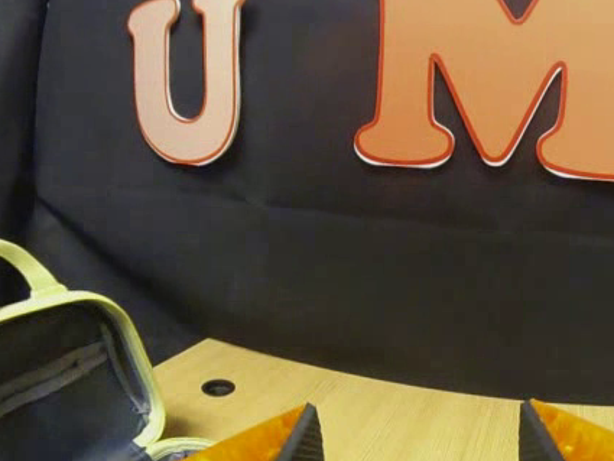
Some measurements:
Input: Give the depth of the point at (584, 210) relative to the camera. Give it in cm. Round it. Just the number.
Output: 43
Input: Give the depth of the point at (541, 138) relative to the camera. Give it in cm. Round it. Just the number.
Output: 43
Input: Give the depth of the point at (530, 285) relative to the camera. Give it in cm. Round it. Just the number.
Output: 50
Input: Give the depth of the point at (194, 252) relative to the camera. Give it in cm. Round it. Just the number.
Output: 75
Input: Give the depth of the point at (574, 288) relative to the camera. Give it in cm. Round it. Just the number.
Output: 47
Input: Give the depth of the point at (272, 117) relative to the camera. Give it in cm. Round it. Just the number.
Output: 59
Input: Give the depth of the point at (369, 460) relative to the camera. Give it in cm. Round it. Just the number.
Output: 51
Input: what is distance between the point at (541, 138) and the point at (272, 117)
Give it in cm. Round it. Just the number.
Output: 33
